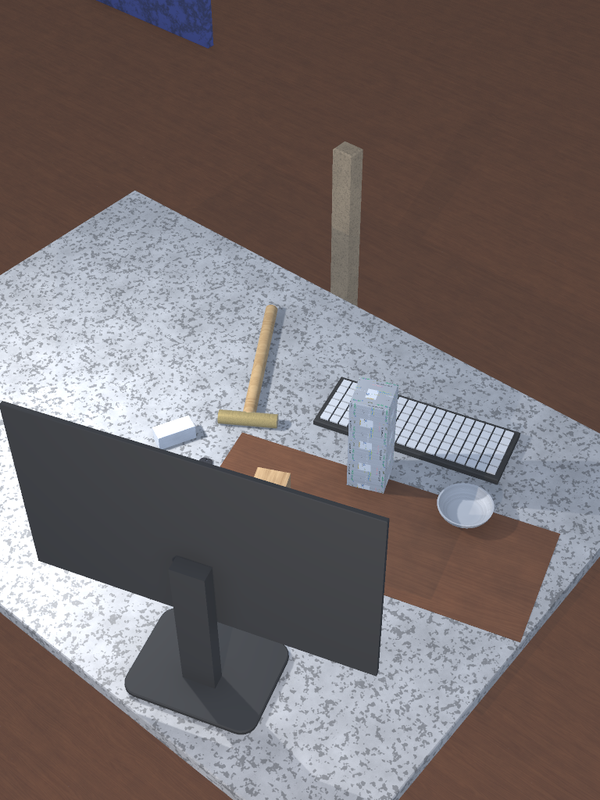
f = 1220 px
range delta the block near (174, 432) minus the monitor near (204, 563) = 0.5 meters
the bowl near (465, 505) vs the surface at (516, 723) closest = the bowl near (465, 505)
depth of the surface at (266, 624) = 1.7 meters
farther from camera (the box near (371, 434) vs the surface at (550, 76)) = the surface at (550, 76)
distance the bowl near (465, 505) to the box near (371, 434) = 0.2 meters
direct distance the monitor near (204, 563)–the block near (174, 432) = 0.6 meters
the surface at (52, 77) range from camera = 4.9 meters
